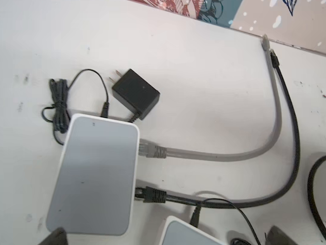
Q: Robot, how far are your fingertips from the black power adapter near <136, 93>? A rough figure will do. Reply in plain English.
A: 17 cm in a straight line.
